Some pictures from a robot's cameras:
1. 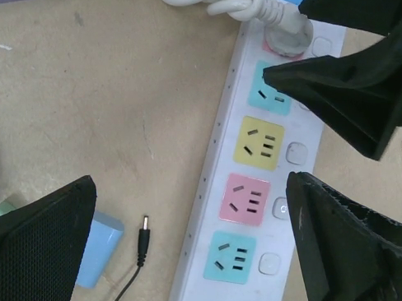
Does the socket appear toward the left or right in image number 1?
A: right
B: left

A: right

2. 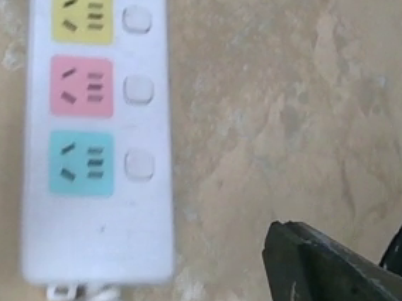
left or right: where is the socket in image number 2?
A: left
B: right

A: left

